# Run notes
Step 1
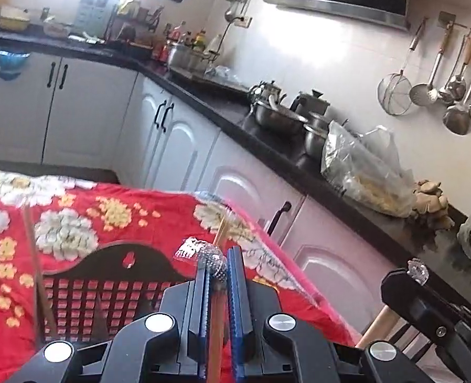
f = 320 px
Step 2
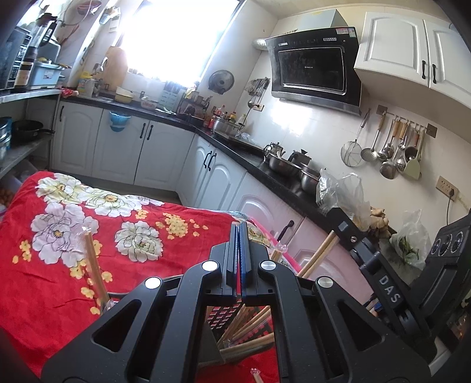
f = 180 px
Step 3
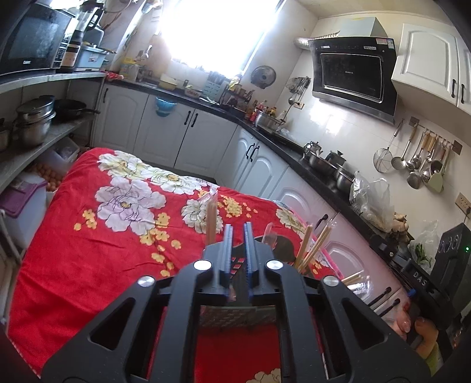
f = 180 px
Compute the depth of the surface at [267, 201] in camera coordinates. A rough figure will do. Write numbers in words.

Six hundred forty-one millimetres.

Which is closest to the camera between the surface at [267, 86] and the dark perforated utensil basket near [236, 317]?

The dark perforated utensil basket near [236, 317].

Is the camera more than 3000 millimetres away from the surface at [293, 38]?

No.

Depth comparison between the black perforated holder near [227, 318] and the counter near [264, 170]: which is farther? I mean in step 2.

The counter.

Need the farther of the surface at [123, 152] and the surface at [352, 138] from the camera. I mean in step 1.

The surface at [123, 152].

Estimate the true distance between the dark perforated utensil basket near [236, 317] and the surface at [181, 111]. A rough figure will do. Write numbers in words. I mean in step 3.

One thousand four hundred seventy millimetres.

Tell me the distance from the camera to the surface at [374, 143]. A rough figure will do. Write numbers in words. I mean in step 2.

Eight hundred twenty millimetres.

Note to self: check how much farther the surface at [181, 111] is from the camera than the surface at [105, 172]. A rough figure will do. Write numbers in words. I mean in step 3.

Nine hundred eighty-one millimetres.

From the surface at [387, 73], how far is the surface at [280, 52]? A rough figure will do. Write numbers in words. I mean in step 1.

Six hundred forty-eight millimetres.

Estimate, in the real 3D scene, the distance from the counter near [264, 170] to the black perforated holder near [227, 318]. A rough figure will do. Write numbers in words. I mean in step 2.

Six hundred sixty-five millimetres.

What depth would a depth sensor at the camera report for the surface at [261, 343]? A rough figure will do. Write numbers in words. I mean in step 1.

Seventy-six millimetres.

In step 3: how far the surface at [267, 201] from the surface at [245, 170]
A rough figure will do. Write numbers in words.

Seven hundred millimetres.

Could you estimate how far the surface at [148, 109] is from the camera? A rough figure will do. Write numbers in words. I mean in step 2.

One thousand three hundred ninety-three millimetres.

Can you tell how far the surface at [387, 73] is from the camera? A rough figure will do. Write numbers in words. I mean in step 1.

One thousand one hundred four millimetres.

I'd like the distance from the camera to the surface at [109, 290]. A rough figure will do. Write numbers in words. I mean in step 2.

Two hundred six millimetres.

